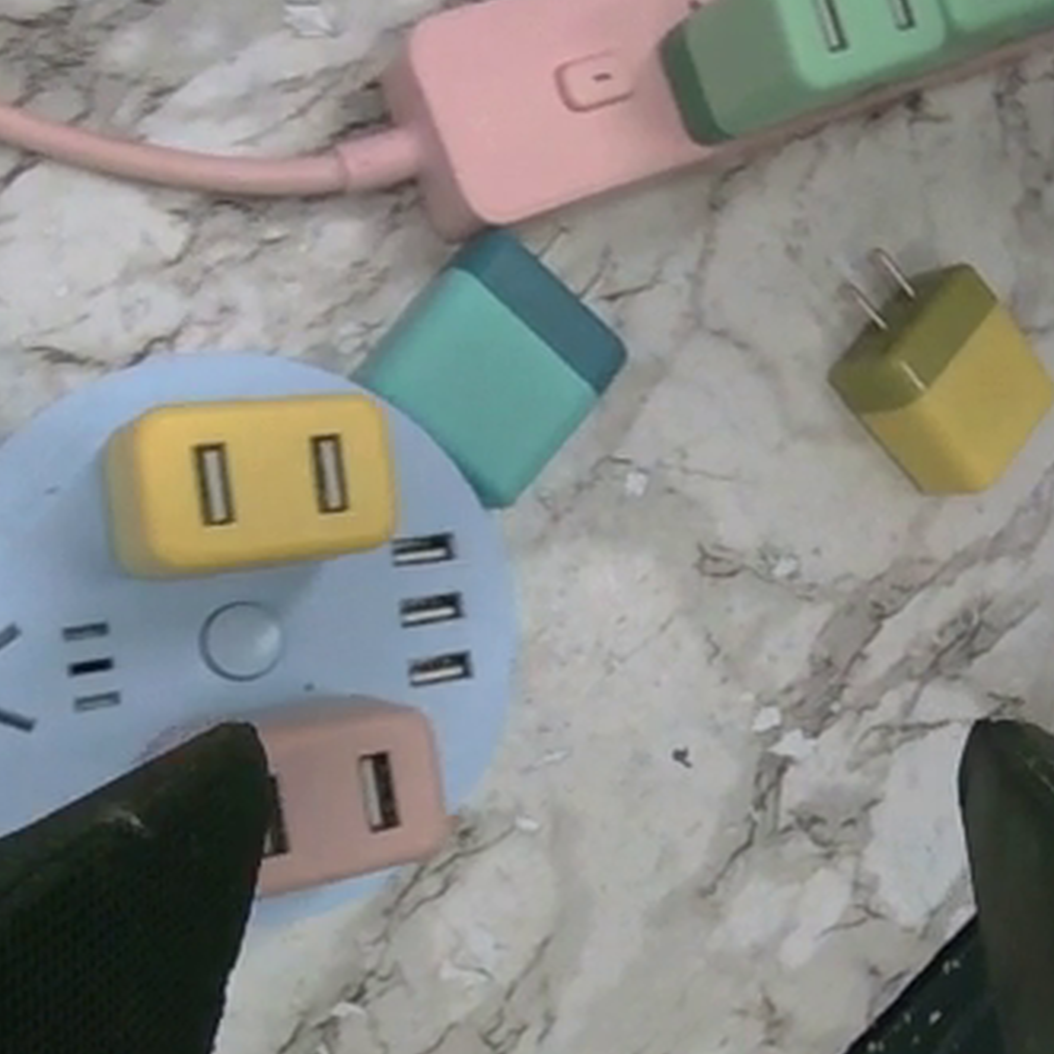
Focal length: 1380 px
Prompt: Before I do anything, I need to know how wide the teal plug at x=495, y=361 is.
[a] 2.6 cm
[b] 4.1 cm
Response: [b]

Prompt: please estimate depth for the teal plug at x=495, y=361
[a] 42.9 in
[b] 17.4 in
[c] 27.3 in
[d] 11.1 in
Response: [d]

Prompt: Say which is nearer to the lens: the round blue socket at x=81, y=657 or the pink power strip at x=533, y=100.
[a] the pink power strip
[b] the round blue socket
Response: [b]

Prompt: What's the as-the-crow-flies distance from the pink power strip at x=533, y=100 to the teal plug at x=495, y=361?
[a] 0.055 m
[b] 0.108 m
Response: [a]

